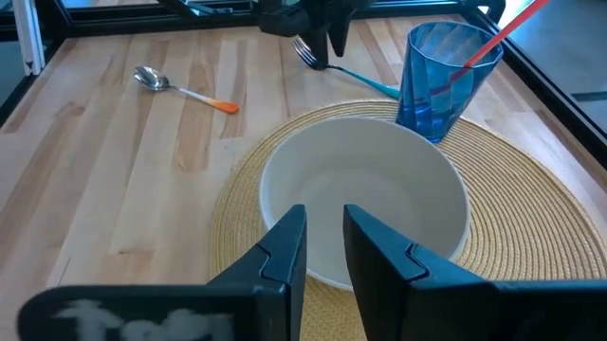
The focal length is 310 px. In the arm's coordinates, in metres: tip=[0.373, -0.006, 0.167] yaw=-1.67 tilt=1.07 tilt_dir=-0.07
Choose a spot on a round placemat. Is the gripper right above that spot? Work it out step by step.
Round placemat: pixel (531, 227)
Where the gripper would land: (327, 337)
Offset right in the image ≈ 0.204 m
Offset up in the image ≈ 0.095 m
Image right, in the arm's axes = (cos(yaw), sin(yaw)) = (cos(-1.67), sin(-1.67)) = (-0.099, -0.995)
Image up, in the arm's axes = (-sin(yaw), cos(yaw)) = (0.995, -0.099)
Move = offset right × image right + offset up × image up = 0.204 × (-0.099, -0.995) + 0.095 × (0.995, -0.099) = (0.074, -0.212) m
Target = tip + move = (0.373, -0.006) + (0.074, -0.212) = (0.447, -0.218) m
Distance to move = √(0.074² + (-0.212)²) = 0.225 m
Lined up (within 0.02 m)? 0.225 ≥ 0.02, so no
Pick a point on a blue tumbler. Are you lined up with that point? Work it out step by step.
Blue tumbler: pixel (441, 80)
Where the gripper would land: (327, 337)
Offset right in the image ≈ 0.119 m
Offset up in the image ≈ 0.201 m
Image right, in the arm's axes = (cos(yaw), sin(yaw)) = (cos(-1.67), sin(-1.67)) = (-0.099, -0.995)
Image up, in the arm's axes = (-sin(yaw), cos(yaw)) = (0.995, -0.099)
Move = offset right × image right + offset up × image up = 0.119 × (-0.099, -0.995) + 0.201 × (0.995, -0.099) = (0.188, -0.138) m
Target = tip + move = (0.373, -0.006) + (0.188, -0.138) = (0.561, -0.144) m
Distance to move = √(0.188² + (-0.138)²) = 0.233 m
Lined up (within 0.02 m)? 0.233 ≥ 0.02, so no
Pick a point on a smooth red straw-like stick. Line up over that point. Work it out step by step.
Smooth red straw-like stick: pixel (503, 33)
Where the gripper would land: (327, 337)
Offset right in the image ≈ 0.136 m
Offset up in the image ≈ 0.163 m
Image right, in the arm's axes = (cos(yaw), sin(yaw)) = (cos(-1.67), sin(-1.67)) = (-0.099, -0.995)
Image up, in the arm's axes = (-sin(yaw), cos(yaw)) = (0.995, -0.099)
Move = offset right × image right + offset up × image up = 0.136 × (-0.099, -0.995) + 0.163 × (0.995, -0.099) = (0.149, -0.151) m
Target = tip + move = (0.373, -0.006) + (0.149, -0.151) = (0.522, -0.157) m
Distance to move = √(0.149² + (-0.151)²) = 0.212 m
Lined up before the move (within 0.02 m)? 0.212 ≥ 0.02, so no
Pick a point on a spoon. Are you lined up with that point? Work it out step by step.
Spoon: pixel (175, 87)
Where the gripper would land: (327, 337)
Offset right in the image ≈ -0.201 m
Offset up in the image ≈ 0.319 m
Image right, in the arm's axes = (cos(yaw), sin(yaw)) = (cos(-1.67), sin(-1.67)) = (-0.099, -0.995)
Image up, in the arm's axes = (-sin(yaw), cos(yaw)) = (0.995, -0.099)
Move = offset right × image right + offset up × image up = -0.201 × (-0.099, -0.995) + 0.319 × (0.995, -0.099) = (0.337, 0.168) m
Target = tip + move = (0.373, -0.006) + (0.337, 0.168) = (0.710, 0.162) m
Distance to move = √(0.337² + 0.168²) = 0.377 m
Lined up (within 0.02 m)? 0.377 ≥ 0.02, so no
